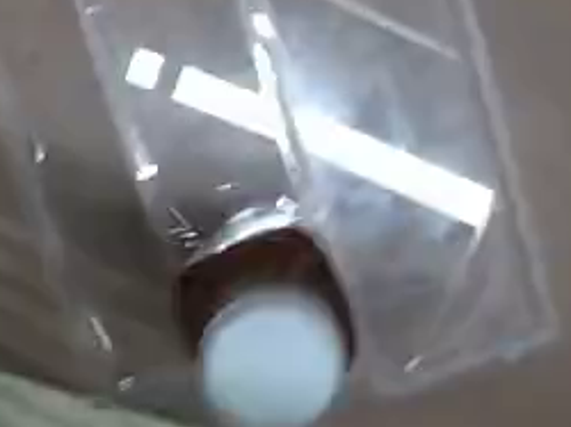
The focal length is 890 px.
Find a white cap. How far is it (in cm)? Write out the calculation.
Location: (272, 350)
Endpoints: (199, 361), (346, 361)
Size in pixels = 346 − 199 = 147 px
Real size ≈ 4.0 cm
Distance from the camera = focal length × real size ÷ size in pixels = 890 × 4.0 ÷ 147 = 24.2 cm
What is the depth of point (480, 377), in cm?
53.3
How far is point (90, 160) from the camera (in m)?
0.50
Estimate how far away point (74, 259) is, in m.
0.51
